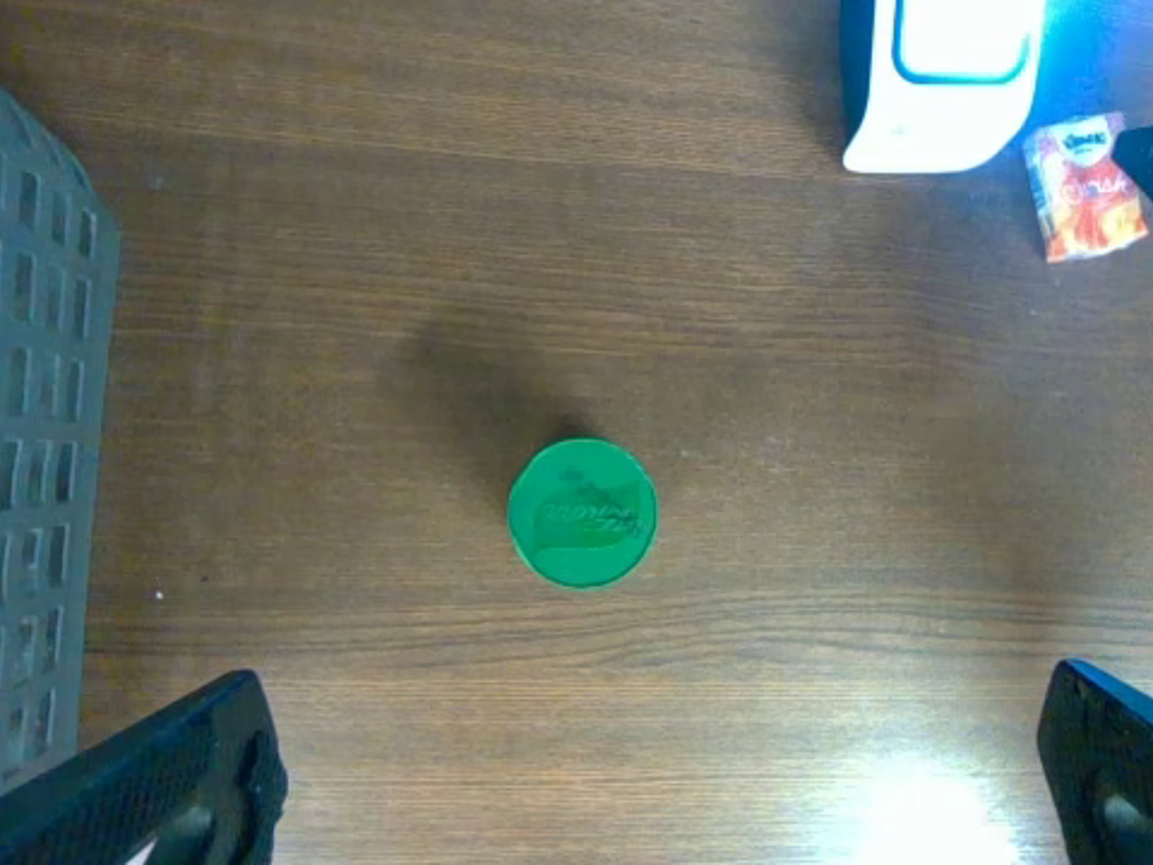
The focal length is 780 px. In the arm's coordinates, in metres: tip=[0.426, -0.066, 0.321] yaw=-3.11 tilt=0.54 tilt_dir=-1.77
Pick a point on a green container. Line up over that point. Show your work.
Green container: pixel (582, 515)
Where the gripper would land: (581, 548)
Error right in the picture ≈ 0.000 m
Error up in the picture ≈ 0.015 m
Picture right, in the arm's axes = (cos(yaw), sin(yaw)) = (cos(-3.11), sin(-3.11)) = (-1.000, -0.032)
Picture up, in the arm's axes = (-sin(yaw), cos(yaw)) = (0.032, -1.000)
Move = error right × picture right + error up × picture up = 0.000 × (-1.000, -0.032) + 0.015 × (0.032, -1.000) = (0.000, -0.015) m
New position = tip + move = (0.426, -0.066) + (0.000, -0.015) = (0.426, -0.081) m
Length of the move = √(0.000² + (-0.015)²) = 0.015 m
Already lined up (within 0.02 m)? 0.015 < 0.02, so yes
